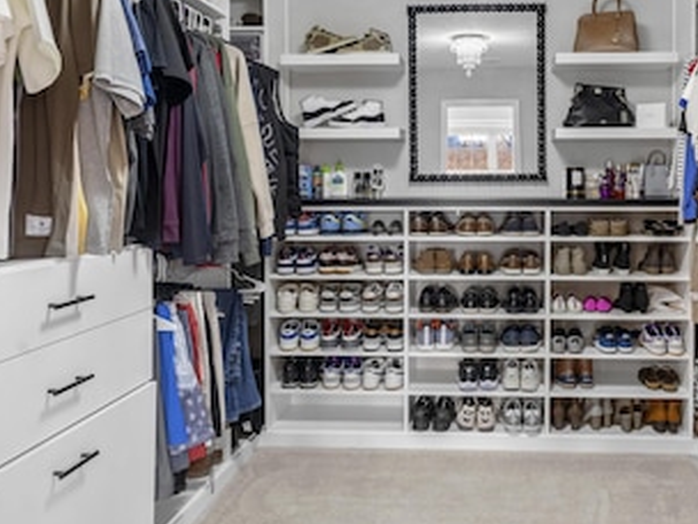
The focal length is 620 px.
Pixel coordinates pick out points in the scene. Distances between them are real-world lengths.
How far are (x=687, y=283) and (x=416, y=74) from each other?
1.72m

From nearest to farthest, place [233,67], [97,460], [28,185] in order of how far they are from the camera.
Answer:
1. [28,185]
2. [97,460]
3. [233,67]

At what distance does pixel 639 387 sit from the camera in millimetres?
2888

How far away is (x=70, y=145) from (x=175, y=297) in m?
0.93

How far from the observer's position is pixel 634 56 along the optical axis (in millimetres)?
2702

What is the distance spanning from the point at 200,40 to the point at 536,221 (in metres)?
1.71

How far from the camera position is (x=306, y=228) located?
3.20 meters

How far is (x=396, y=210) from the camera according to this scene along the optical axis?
3154mm

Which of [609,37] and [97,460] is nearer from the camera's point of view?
[97,460]

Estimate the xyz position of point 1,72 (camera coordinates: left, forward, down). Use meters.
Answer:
(0.67, 1.38, -0.39)

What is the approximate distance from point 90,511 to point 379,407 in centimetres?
180

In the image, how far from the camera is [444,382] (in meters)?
3.26

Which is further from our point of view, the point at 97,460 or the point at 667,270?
the point at 667,270

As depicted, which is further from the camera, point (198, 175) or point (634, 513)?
point (634, 513)

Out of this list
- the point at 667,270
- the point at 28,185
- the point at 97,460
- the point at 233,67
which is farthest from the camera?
the point at 667,270

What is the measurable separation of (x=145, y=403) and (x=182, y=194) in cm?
61

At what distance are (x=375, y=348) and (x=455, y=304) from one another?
17.5 inches

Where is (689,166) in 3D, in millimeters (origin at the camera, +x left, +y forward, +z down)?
(-1300, 2148, -354)

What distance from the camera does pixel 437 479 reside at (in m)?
2.75

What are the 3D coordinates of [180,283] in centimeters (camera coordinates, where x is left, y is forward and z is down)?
(53, 227, 6)

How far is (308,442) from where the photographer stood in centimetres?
325

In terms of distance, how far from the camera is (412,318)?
316 centimetres

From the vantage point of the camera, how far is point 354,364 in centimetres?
324
